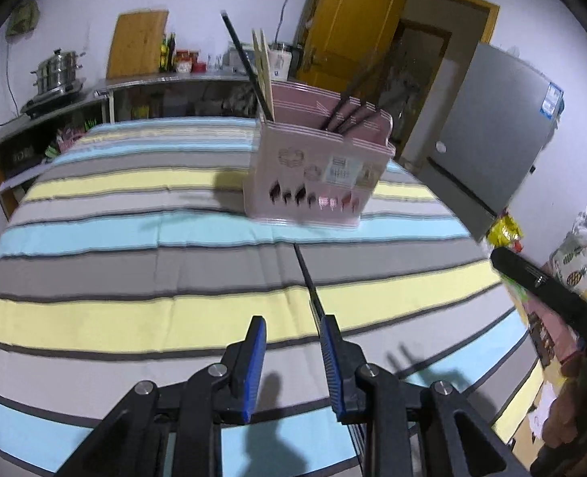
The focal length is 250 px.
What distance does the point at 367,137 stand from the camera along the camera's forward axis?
0.878 ft

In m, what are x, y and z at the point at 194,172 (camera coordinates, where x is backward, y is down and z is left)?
(-0.310, -0.092, 0.133)

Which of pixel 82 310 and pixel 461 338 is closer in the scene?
pixel 82 310

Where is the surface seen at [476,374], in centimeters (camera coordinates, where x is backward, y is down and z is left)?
(-18.1, 13.9, -19.7)

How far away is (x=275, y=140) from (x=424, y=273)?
229 mm

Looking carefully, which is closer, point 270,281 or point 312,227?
point 270,281

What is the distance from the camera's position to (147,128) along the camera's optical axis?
422 mm

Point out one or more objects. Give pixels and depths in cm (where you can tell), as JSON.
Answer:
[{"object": "striped tablecloth", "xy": [134, 264], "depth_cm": 18.7}, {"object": "grey fridge", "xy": [493, 139]}, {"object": "pink utensil holder", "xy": [316, 171], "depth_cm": 24.4}]

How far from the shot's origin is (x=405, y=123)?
132.23 inches

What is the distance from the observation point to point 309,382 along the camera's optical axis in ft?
0.511

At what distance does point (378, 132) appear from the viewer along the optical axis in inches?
10.45

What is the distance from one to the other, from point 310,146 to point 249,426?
23.2cm

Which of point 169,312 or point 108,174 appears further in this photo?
point 108,174

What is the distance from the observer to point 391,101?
305.2 cm

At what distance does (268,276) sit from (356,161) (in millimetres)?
144

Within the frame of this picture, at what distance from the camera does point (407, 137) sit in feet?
9.103

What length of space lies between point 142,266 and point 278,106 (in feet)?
0.660

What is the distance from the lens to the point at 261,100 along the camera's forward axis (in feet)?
0.630
